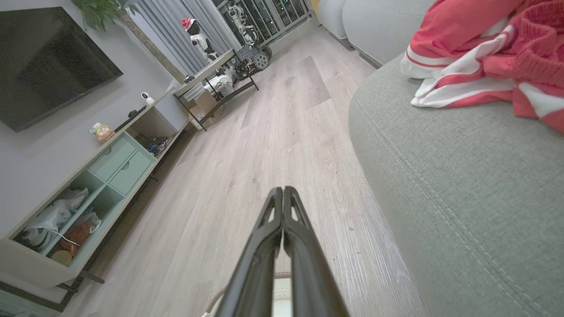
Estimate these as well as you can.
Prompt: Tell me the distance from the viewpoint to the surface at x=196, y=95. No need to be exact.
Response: Its depth is about 234 centimeters.

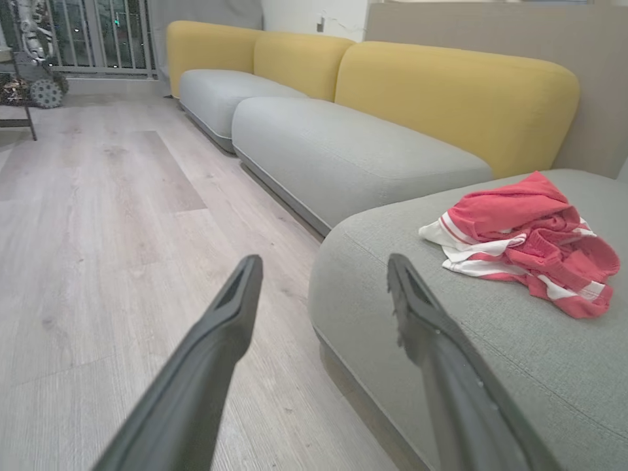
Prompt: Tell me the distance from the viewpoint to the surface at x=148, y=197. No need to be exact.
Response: Its depth is about 132 centimeters.

